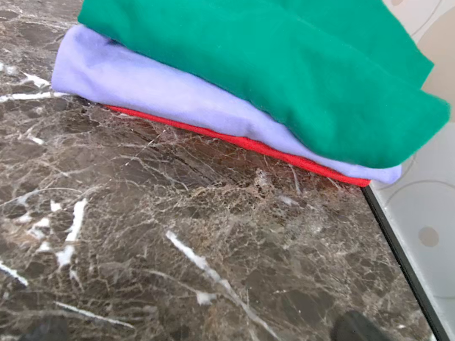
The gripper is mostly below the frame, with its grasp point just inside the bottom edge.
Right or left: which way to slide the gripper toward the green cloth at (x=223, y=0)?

right

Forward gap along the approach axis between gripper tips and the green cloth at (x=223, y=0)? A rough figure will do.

15 centimetres

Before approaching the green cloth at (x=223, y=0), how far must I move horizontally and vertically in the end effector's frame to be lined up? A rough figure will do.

1 centimetre to the right and 9 centimetres up

